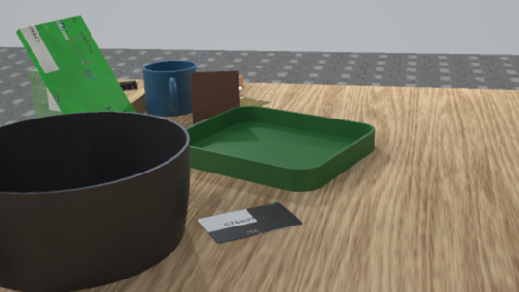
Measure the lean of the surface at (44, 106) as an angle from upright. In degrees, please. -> 0
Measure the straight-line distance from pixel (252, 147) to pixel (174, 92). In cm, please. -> 16
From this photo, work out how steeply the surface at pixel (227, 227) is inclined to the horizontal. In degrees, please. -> 0
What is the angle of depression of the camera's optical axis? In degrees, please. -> 20
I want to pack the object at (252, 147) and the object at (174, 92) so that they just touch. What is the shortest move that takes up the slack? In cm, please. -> 8
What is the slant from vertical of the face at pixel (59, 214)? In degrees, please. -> 2
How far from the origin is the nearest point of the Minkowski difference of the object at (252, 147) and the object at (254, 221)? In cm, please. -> 3
